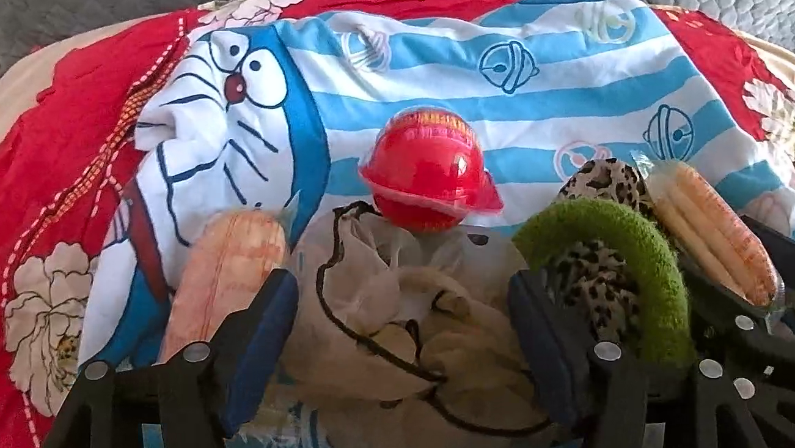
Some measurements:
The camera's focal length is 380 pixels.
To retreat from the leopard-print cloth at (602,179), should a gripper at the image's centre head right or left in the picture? Left.
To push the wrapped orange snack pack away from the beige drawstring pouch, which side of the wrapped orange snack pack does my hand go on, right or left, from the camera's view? Right.
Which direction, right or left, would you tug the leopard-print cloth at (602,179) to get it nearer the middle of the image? Left.
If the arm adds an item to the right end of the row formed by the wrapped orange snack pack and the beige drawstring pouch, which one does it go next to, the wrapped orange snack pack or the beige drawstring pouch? The beige drawstring pouch.
